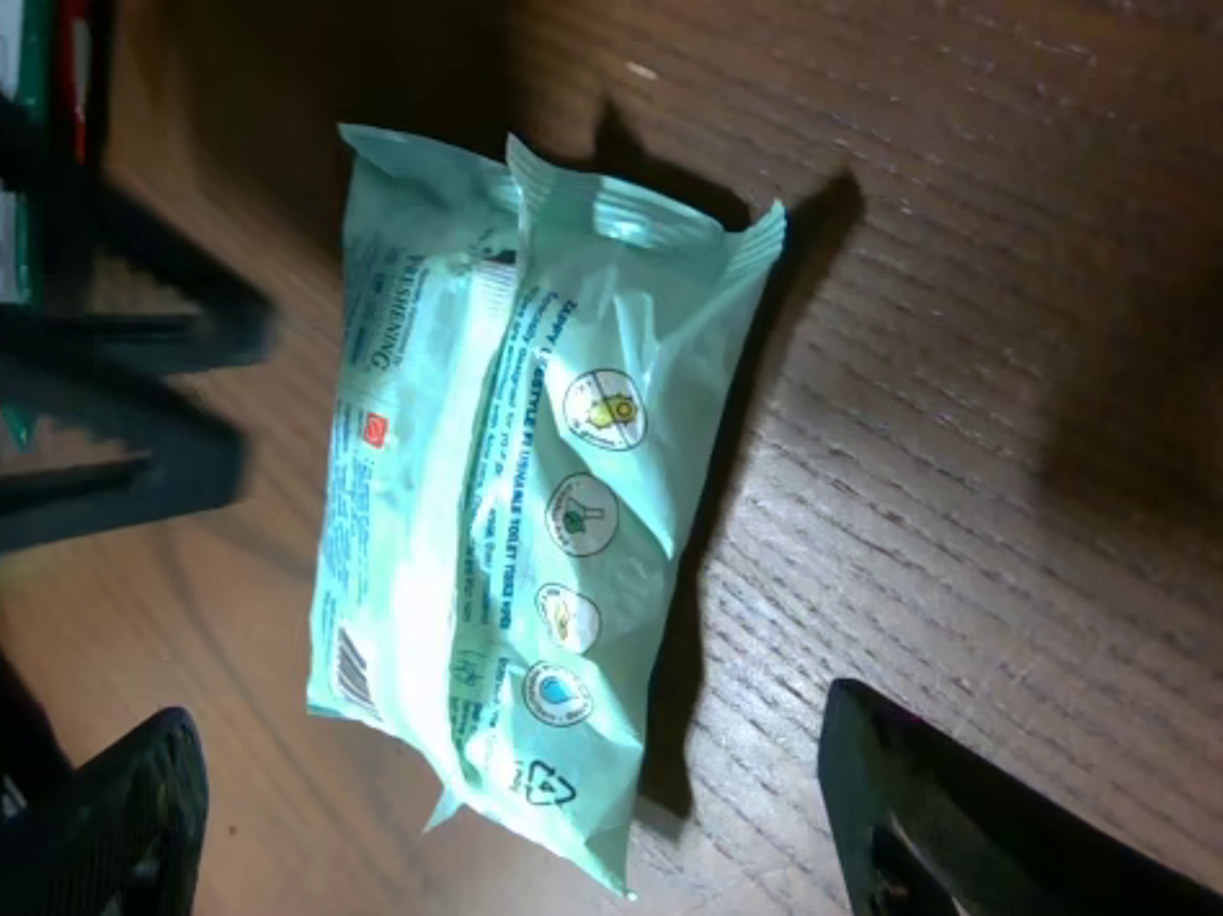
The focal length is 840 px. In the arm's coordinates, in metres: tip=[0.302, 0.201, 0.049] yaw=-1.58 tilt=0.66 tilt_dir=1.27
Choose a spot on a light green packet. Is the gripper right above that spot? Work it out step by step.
Light green packet: pixel (517, 504)
Spot straight below the gripper: (679, 618)
Gap right in the image ≈ -0.020 m
Gap up in the image ≈ 0.019 m
Image right, in the arm's axes = (cos(yaw), sin(yaw)) = (cos(-1.58), sin(-1.58)) = (-0.009, -1.000)
Image up, in the arm's axes = (-sin(yaw), cos(yaw)) = (1.000, -0.009)
Move = gap right × image right + gap up × image up = -0.020 × (-0.009, -1.000) + 0.019 × (1.000, -0.009) = (0.019, 0.020) m
Goal = tip + move = (0.302, 0.201) + (0.019, 0.020) = (0.321, 0.221) m
Length of the move = √(0.019² + 0.020²) = 0.028 m
Lined up (within 0.02 m)? 0.028 ≥ 0.02, so no
